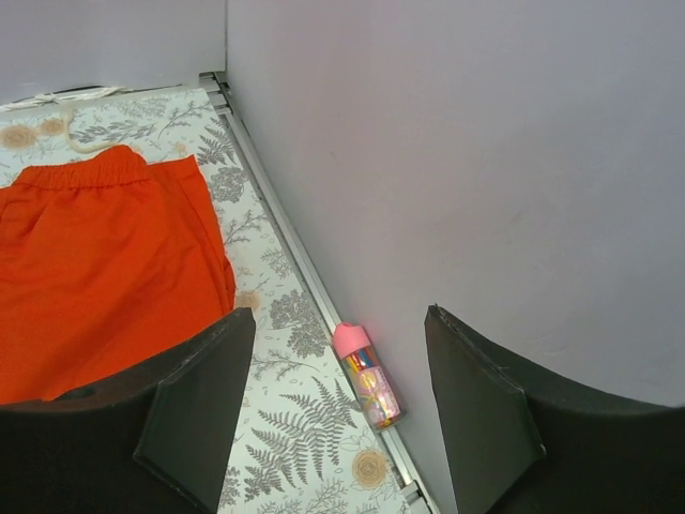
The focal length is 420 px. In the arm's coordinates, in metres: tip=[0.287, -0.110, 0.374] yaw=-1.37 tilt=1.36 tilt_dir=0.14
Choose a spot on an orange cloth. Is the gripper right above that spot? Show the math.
Orange cloth: pixel (115, 268)
Going straight down, the gripper lands at: (259, 424)
Gap right in the image ≈ -0.171 m
Gap up in the image ≈ 0.146 m
Image right, in the arm's axes = (cos(yaw), sin(yaw)) = (cos(-1.37), sin(-1.37)) = (0.199, -0.980)
Image up, in the arm's axes = (-sin(yaw), cos(yaw)) = (0.980, 0.199)
Move = gap right × image right + gap up × image up = -0.171 × (0.199, -0.980) + 0.146 × (0.980, 0.199) = (0.109, 0.197) m
Goal = tip + move = (0.287, -0.110) + (0.109, 0.197) = (0.396, 0.087) m
Distance to move = √(0.109² + 0.197²) = 0.225 m
Lined up (within 0.02 m)? 0.225 ≥ 0.02, so no
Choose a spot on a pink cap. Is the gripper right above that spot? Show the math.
Pink cap: pixel (350, 337)
Going straight down, the gripper lands at: (259, 424)
Gap right in the image ≈ 0.098 m
Gap up in the image ≈ 0.100 m
Image right, in the arm's axes = (cos(yaw), sin(yaw)) = (cos(-1.37), sin(-1.37)) = (0.199, -0.980)
Image up, in the arm's axes = (-sin(yaw), cos(yaw)) = (0.980, 0.199)
Move = gap right × image right + gap up × image up = 0.098 × (0.199, -0.980) + 0.100 × (0.980, 0.199) = (0.118, -0.076) m
Goal = tip + move = (0.287, -0.110) + (0.118, -0.076) = (0.405, -0.186) m
Distance to move = √(0.118² + (-0.076)²) = 0.140 m
Lined up (within 0.02 m)? 0.140 ≥ 0.02, so no
